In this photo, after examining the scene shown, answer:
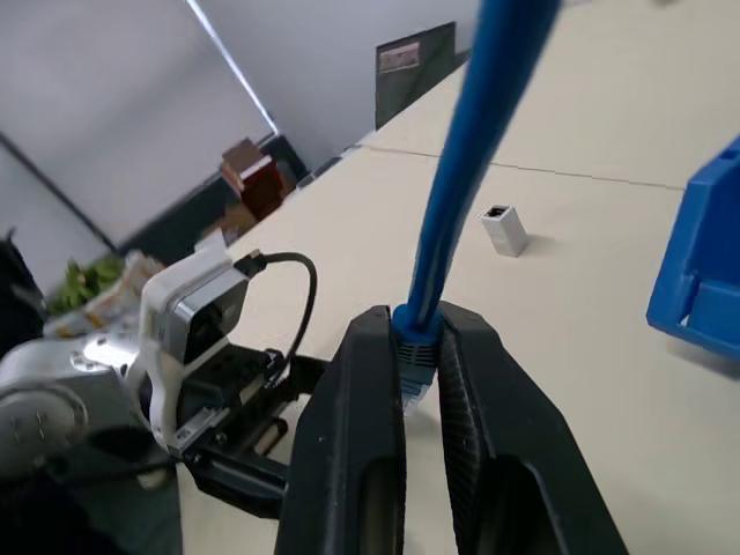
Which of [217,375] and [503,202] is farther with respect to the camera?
[503,202]

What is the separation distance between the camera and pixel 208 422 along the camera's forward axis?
0.221 metres

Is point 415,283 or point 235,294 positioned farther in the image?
point 235,294

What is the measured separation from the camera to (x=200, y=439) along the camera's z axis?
21.4 centimetres

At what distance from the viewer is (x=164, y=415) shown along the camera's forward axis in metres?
0.229

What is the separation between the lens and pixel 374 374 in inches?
2.73

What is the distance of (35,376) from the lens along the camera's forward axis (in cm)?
25.8

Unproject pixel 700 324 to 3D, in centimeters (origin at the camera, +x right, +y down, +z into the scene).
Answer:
(13.5, 1.8, 18.2)

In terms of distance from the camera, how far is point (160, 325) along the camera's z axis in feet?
0.682

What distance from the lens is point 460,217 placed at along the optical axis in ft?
0.212

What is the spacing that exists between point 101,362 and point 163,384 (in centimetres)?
7.9

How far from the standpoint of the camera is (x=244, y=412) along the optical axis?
0.773 feet

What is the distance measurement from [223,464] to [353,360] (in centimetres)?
16.6

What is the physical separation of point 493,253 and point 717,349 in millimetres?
183

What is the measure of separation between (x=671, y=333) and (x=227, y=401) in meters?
0.205

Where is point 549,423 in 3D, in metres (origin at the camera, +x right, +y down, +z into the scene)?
(0.026, 0.020, 0.063)

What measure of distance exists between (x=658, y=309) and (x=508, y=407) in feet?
0.551

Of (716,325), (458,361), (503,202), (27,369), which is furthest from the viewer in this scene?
(503,202)

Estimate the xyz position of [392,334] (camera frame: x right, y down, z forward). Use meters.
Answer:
(0.005, 0.010, 0.082)

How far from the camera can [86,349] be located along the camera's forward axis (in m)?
0.284

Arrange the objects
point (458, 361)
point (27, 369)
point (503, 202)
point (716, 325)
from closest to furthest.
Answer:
point (458, 361) < point (716, 325) < point (27, 369) < point (503, 202)

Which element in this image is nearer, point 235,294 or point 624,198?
point 235,294

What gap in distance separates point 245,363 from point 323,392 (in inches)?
7.51
